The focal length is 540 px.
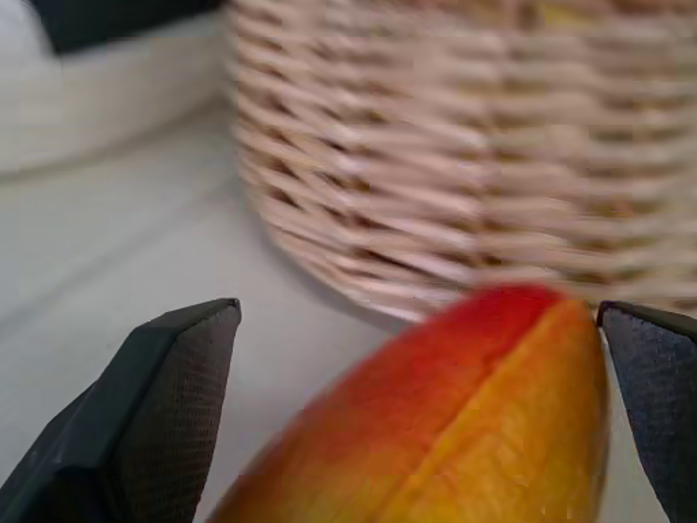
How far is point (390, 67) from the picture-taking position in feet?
0.370

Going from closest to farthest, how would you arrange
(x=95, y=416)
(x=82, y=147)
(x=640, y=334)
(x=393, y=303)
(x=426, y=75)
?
(x=95, y=416)
(x=640, y=334)
(x=426, y=75)
(x=393, y=303)
(x=82, y=147)

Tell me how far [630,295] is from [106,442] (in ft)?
0.392

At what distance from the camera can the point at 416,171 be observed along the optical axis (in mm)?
123

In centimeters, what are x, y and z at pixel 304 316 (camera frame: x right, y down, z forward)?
(-1.3, 1.6, 15.7)

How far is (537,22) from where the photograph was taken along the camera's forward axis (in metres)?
0.097

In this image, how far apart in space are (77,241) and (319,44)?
0.364 ft

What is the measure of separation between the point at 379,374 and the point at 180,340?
32mm

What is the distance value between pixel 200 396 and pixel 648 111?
0.099 m

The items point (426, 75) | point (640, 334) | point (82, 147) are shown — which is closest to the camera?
point (640, 334)

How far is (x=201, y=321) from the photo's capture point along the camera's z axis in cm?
8.6

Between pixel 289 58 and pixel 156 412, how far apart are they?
91 mm

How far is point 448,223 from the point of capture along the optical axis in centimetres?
12.7

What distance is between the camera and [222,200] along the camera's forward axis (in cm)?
19.7

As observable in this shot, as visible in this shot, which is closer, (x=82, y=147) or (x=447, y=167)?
(x=447, y=167)

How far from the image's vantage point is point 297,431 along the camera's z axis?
82 millimetres

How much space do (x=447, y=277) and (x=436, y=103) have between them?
42 millimetres

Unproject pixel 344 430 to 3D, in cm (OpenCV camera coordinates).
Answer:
(-0.1, 2.4, 7.7)

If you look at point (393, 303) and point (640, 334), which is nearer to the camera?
point (640, 334)

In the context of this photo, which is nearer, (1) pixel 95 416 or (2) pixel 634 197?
(1) pixel 95 416

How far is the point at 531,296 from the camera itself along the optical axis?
4.00 inches

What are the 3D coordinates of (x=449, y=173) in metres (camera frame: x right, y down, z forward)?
(0.022, -0.019, 0.118)

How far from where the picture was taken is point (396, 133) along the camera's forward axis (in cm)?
12.0
